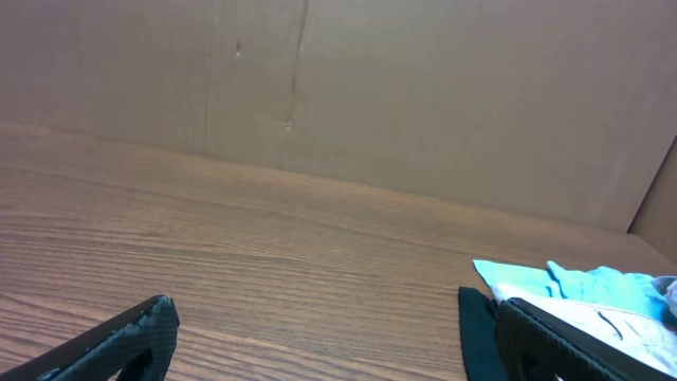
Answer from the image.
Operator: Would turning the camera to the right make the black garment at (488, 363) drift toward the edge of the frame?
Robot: No
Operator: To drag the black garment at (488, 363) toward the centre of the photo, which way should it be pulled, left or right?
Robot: Left
